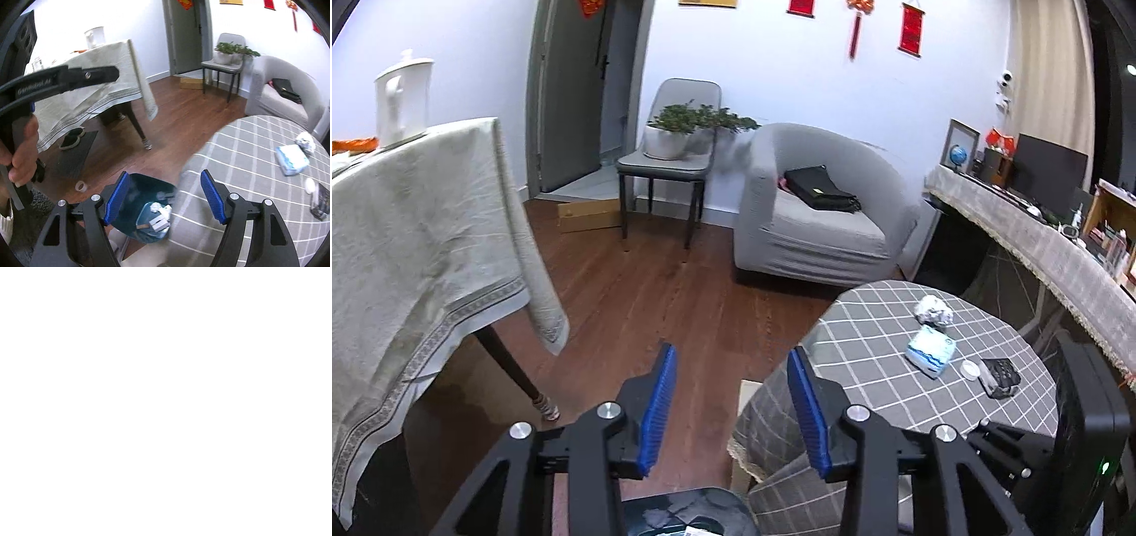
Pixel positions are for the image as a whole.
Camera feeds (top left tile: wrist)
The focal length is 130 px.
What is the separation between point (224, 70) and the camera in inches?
38.88

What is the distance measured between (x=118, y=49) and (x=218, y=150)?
515 mm

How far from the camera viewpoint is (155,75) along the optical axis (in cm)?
201.0

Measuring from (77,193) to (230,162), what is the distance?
940 mm

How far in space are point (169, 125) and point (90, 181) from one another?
78.1 cm

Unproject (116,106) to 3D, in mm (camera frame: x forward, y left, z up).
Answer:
(1141, 472, 318)

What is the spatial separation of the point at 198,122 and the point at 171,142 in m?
0.32

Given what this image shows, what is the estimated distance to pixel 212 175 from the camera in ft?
0.54

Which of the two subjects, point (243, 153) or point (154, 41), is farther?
point (154, 41)

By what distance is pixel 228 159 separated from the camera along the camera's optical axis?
18.0 cm

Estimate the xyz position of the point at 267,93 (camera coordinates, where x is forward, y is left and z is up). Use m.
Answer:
(0.694, -0.796, 0.350)

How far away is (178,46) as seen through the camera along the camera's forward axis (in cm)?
187.6

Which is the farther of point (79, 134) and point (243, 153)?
point (79, 134)

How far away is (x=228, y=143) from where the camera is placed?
203mm

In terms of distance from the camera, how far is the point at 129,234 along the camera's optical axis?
0.32m

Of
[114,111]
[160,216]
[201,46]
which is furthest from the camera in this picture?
[201,46]

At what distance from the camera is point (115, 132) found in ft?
3.63
